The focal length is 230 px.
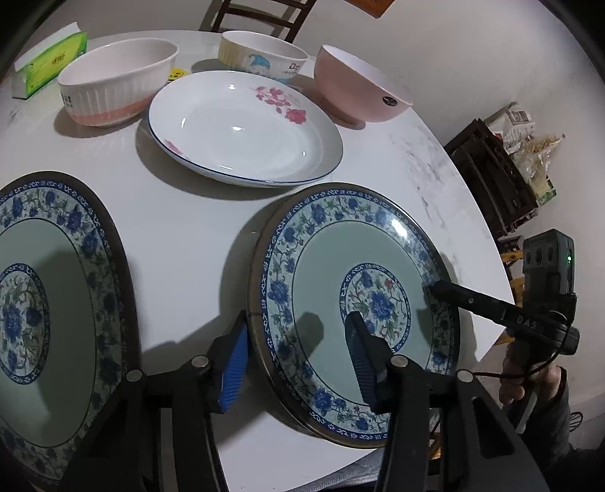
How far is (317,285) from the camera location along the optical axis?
0.148m

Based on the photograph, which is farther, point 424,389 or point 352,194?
point 352,194

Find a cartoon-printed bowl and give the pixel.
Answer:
(264, 56)

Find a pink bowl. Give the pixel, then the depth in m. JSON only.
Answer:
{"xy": [359, 87], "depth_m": 0.209}

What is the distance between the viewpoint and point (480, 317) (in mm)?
252

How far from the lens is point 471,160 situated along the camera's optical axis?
1474 millimetres

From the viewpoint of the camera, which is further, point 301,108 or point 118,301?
point 301,108

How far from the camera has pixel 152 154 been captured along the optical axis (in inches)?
5.44

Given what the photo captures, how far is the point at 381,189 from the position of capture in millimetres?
246

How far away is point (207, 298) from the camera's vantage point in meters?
0.120

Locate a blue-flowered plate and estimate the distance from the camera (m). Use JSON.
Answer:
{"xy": [324, 302], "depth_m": 0.147}

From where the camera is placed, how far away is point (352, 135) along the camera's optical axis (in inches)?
10.87

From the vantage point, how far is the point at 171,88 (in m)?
0.136

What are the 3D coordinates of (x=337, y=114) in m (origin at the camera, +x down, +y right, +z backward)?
(-0.198, 0.050, -0.278)

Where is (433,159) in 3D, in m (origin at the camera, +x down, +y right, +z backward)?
(-0.218, 0.294, -0.423)

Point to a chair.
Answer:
(261, 14)

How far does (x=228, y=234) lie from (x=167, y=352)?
8.0 cm

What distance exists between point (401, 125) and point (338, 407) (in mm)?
525

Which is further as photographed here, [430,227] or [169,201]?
[430,227]

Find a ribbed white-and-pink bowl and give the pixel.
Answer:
(113, 83)

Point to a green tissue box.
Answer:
(49, 61)

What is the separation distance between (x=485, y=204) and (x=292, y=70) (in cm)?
196.1

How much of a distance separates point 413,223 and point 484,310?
10.7 cm
